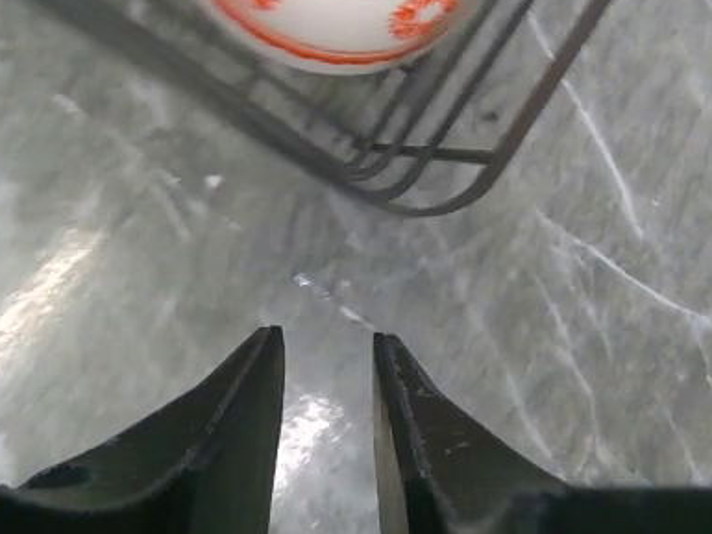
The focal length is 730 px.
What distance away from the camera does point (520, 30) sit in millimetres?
283

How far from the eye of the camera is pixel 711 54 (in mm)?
302

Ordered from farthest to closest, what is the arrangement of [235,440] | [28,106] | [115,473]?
[28,106]
[235,440]
[115,473]

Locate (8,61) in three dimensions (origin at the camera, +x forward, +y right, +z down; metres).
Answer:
(0.243, -0.118, -0.070)

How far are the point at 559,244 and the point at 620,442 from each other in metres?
0.09

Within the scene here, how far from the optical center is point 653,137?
29.8cm

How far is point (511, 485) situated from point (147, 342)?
0.672 ft

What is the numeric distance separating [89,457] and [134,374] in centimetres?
18.2

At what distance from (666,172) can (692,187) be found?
14 mm

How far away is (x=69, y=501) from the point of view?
2.48 inches

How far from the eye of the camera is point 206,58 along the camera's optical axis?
0.26 meters

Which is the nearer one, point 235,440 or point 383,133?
point 235,440

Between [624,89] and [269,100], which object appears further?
[624,89]

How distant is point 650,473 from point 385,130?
0.599ft

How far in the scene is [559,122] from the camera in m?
0.29

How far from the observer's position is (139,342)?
0.26m

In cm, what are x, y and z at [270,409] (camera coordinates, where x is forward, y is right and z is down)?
(13.7, -1.6, 2.7)

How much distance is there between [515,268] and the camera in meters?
0.29

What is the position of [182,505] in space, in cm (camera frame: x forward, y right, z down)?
(7.1, -1.7, 2.3)

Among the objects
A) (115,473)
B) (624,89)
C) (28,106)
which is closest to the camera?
(115,473)

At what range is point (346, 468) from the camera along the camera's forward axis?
0.907 ft

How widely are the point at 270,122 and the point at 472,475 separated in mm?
206

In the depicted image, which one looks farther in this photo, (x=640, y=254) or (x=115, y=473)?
(x=640, y=254)
